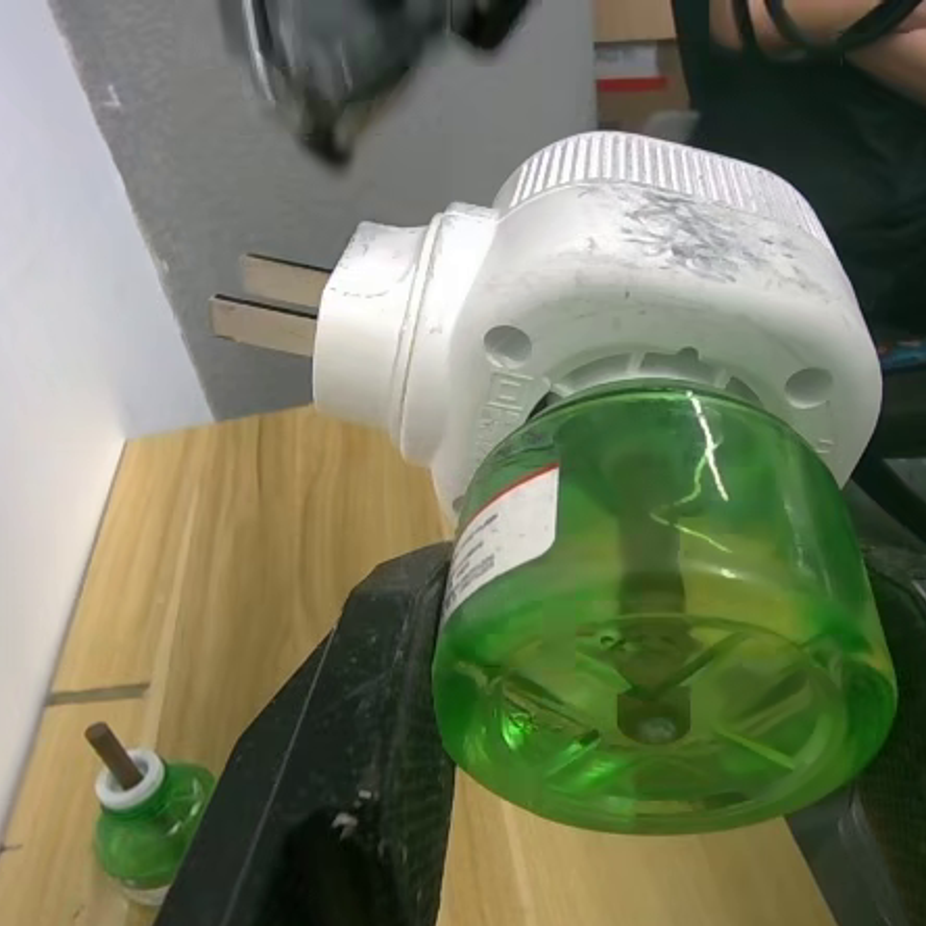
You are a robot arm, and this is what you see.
In the camera's image, would moving the green liquid bottle seen at column 662, row 662 straight to the left head it toward the small white cap seen at column 113, row 797? -> yes
So that the arms' paths don't cross, which object should the left-hand arm in the image handle, the small white cap seen at column 113, row 797 or the green liquid bottle seen at column 662, row 662? -> the small white cap
